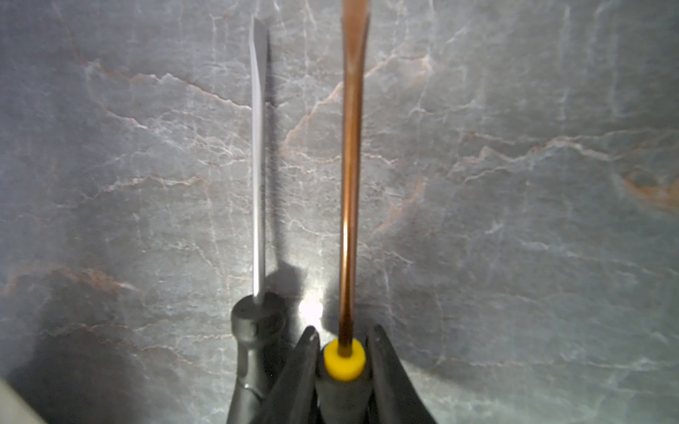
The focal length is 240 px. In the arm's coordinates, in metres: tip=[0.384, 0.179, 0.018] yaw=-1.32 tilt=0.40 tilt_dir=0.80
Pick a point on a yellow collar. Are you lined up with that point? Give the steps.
Yellow collar: pixel (344, 365)
Going straight down, the gripper lands at: (341, 343)
Gap right in the picture: about 0.006 m
Gap up in the picture: about 0.006 m, ignoring height (the point only appears below the landing spot because of the viewpoint)
Picture right, in the arm's axes = (cos(yaw), sin(yaw)) = (cos(-1.32), sin(-1.32)) = (0.248, -0.969)
Picture up, in the arm's axes = (-sin(yaw), cos(yaw)) = (0.969, 0.248)
Move = gap right * picture right + gap up * picture up = 0.006 * (0.248, -0.969) + 0.006 * (0.969, 0.248) = (0.007, -0.004) m
Goal = tip + move = (0.384, 0.179) + (0.007, -0.004) = (0.391, 0.175) m
Length of the move = sqrt(0.007^2 + (-0.004)^2) = 0.008 m
Lined up (within 0.02 m)? 0.008 < 0.02, so yes
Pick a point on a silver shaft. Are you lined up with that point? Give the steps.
Silver shaft: pixel (258, 165)
Going straight down, the gripper lands at: (341, 343)
Gap right in the picture: about -0.034 m
Gap up in the picture: about 0.065 m
Picture right, in the arm's axes = (cos(yaw), sin(yaw)) = (cos(-1.32), sin(-1.32)) = (0.248, -0.969)
Picture up, in the arm's axes = (-sin(yaw), cos(yaw)) = (0.969, 0.248)
Move = gap right * picture right + gap up * picture up = -0.034 * (0.248, -0.969) + 0.065 * (0.969, 0.248) = (0.055, 0.049) m
Goal = tip + move = (0.384, 0.179) + (0.055, 0.049) = (0.439, 0.228) m
Length of the move = sqrt(0.055^2 + 0.049^2) = 0.074 m
Lined up (within 0.02 m)? 0.074 >= 0.02, so no
